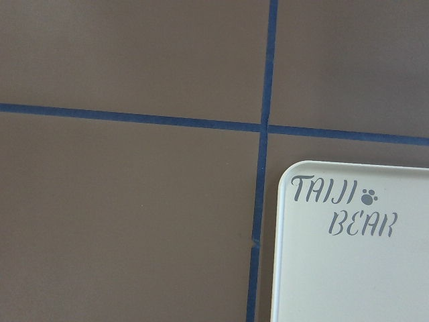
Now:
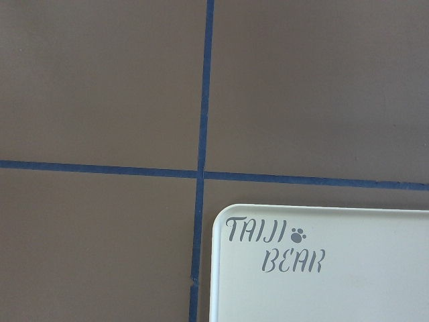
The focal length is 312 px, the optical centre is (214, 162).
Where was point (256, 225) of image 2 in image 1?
[324, 185]
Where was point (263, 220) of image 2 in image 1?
[331, 179]
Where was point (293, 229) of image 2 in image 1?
[364, 190]
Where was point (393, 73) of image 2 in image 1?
out of view
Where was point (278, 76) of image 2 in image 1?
[353, 20]
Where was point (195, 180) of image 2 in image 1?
[258, 134]
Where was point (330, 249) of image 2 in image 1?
[403, 213]
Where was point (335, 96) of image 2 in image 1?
[416, 45]
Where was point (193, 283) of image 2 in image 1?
[254, 244]
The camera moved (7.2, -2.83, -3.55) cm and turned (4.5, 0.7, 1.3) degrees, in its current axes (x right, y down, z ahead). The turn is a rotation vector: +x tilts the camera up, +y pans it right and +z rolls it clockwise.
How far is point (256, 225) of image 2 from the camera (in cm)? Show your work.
Same point in image 1: (324, 185)
Lens distortion: small
Without the rotation = (324, 185) rotated by (-4.5, -0.7, -1.3) degrees = (321, 207)
Shift in x = 321 - 256 = 65 px
Pixels from centre = 321 - 214 = 107 px
Depth = (focal length * move right - pixels from centre * move ahead) / shift = (312 * 7.2 - 107 * (-3.55)) / 65 = (2246.4 - (-379.85)) / 65 = 2626.25 / 65 = 40.4 cm
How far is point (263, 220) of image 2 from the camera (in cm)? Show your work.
Same point in image 1: (331, 179)
Lens distortion: small
Without the rotation = (331, 179) rotated by (-4.5, -0.7, -1.3) degrees = (328, 201)
Shift in x = 328 - 263 = 65 px
Pixels from centre = 328 - 214 = 114 px
Depth = (focal length * move right - pixels from centre * move ahead) / shift = (312 * 7.2 - 114 * (-3.55)) / 65 = (2246.4 - (-404.7)) / 65 = 2651.1 / 65 = 40.8 cm
